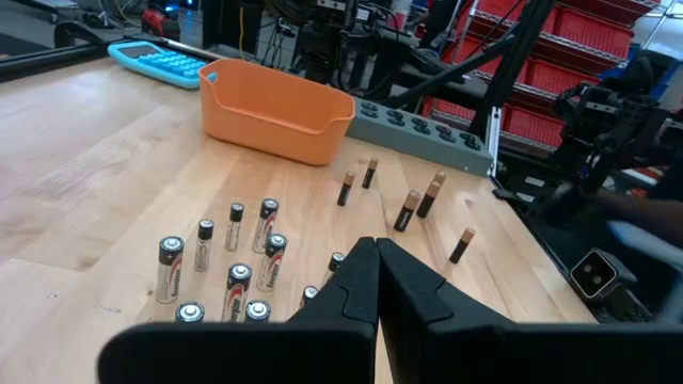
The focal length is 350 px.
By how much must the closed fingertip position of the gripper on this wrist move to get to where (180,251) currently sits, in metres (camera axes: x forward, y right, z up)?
(0.110, -0.114, -0.016)

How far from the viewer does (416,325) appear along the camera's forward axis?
0.063 metres

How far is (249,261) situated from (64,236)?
0.451ft

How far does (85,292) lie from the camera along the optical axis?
225 millimetres

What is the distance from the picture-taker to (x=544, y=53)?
235.2cm

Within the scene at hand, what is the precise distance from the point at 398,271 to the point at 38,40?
377.1 cm

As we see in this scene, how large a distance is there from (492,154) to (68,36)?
778 mm

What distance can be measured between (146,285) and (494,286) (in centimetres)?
32.7

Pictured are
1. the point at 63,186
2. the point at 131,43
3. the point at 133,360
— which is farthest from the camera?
the point at 131,43

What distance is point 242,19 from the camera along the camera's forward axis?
359.3 cm

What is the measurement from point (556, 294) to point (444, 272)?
0.142 meters

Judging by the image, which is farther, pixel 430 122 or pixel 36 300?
pixel 430 122

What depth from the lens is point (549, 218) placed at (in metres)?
0.579

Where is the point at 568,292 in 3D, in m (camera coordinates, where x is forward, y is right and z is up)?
(0.398, 0.260, -0.113)

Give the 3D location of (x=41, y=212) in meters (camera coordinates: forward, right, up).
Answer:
(0.269, -0.239, -0.014)

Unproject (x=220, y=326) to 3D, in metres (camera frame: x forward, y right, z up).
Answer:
(0.035, -0.013, -0.013)

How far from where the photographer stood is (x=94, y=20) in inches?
134.94

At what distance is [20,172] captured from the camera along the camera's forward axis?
0.990 feet

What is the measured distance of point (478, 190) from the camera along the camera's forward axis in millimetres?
587

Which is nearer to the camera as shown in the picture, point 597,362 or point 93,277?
point 597,362

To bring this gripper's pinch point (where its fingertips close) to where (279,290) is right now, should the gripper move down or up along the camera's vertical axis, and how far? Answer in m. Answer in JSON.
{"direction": "down", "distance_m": 0.057}

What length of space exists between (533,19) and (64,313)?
2.572ft

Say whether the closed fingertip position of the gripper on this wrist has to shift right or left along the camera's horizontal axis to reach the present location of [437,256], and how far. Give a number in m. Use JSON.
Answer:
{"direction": "right", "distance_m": 0.092}

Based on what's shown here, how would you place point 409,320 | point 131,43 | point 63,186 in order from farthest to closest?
point 131,43
point 63,186
point 409,320

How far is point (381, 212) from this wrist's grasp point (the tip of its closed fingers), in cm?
32.0

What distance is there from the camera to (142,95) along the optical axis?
1.672 feet

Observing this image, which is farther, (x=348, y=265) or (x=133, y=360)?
(x=348, y=265)
